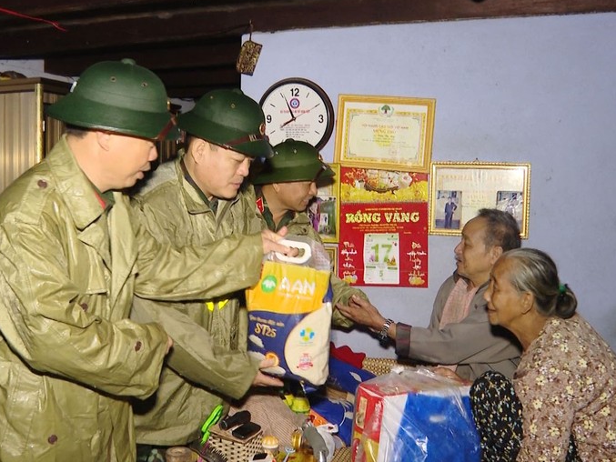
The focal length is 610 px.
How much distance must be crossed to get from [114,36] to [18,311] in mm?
3383

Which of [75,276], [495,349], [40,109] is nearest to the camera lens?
[75,276]

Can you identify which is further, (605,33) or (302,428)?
(605,33)

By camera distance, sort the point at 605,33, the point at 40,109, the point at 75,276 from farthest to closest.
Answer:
the point at 40,109, the point at 605,33, the point at 75,276

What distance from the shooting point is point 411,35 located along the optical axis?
3.78 meters

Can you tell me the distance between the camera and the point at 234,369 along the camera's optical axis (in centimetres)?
235

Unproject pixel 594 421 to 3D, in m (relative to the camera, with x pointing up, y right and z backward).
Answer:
(-0.70, 1.05, -2.23)

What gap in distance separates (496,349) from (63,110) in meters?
2.21

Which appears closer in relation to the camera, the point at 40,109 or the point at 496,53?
the point at 496,53

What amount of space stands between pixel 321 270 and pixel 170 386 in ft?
2.64

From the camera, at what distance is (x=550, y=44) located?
11.8ft

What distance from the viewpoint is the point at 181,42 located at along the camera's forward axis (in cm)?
517

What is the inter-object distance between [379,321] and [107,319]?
65.1 inches

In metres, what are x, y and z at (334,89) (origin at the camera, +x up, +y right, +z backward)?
(0.91, 0.17, -3.91)

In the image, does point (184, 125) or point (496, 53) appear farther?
point (496, 53)

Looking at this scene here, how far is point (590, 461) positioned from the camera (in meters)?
2.26

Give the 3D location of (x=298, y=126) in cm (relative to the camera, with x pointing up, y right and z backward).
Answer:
(68, -6, -395)

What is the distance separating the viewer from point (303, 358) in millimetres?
2241

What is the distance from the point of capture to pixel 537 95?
3.65 meters

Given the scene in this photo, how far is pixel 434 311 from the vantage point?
353cm

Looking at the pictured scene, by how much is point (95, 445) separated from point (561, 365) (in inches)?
64.9

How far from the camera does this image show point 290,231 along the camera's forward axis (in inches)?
137

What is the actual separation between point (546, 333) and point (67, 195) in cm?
177
